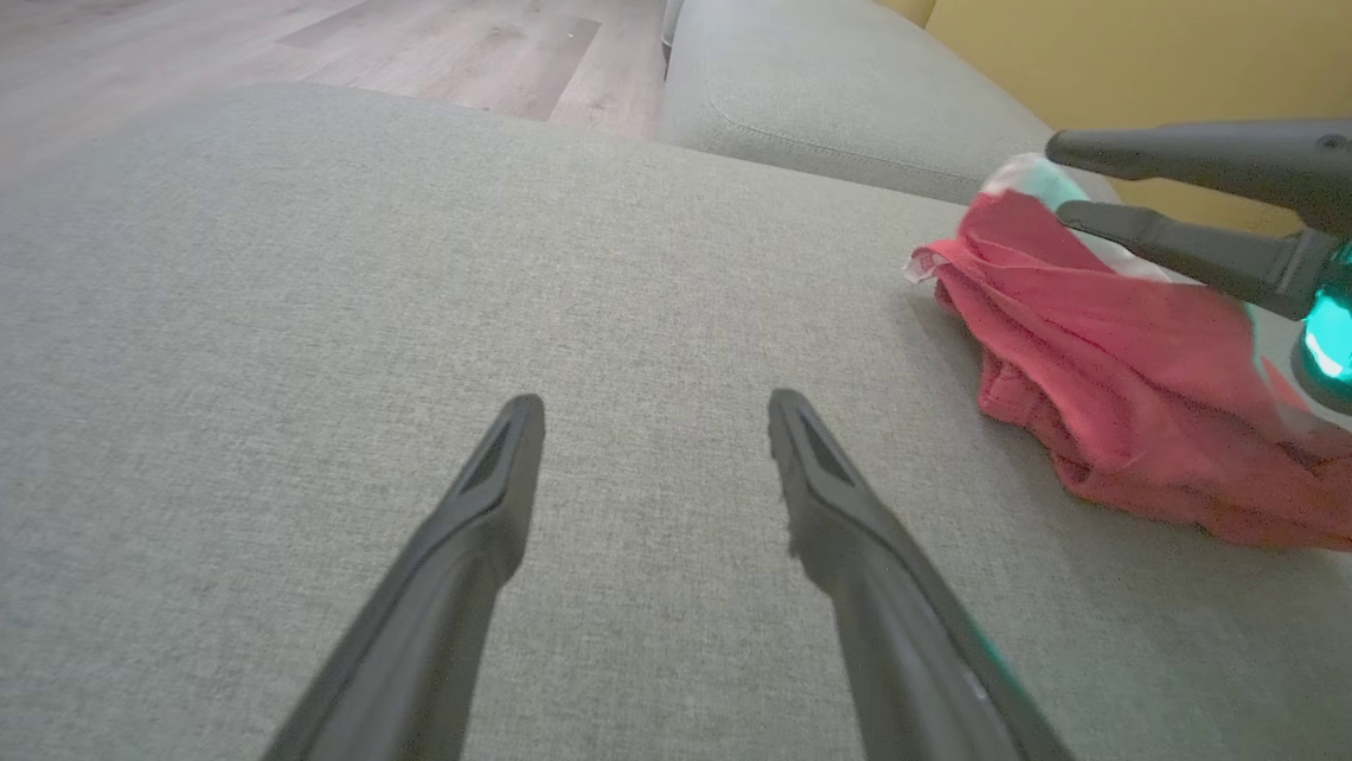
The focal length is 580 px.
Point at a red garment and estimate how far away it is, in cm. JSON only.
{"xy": [1120, 373], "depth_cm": 21.3}
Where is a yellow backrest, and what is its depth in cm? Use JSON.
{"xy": [1146, 16], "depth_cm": 77.3}
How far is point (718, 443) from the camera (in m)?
0.216
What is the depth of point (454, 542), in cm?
7.5
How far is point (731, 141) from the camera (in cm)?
64.2
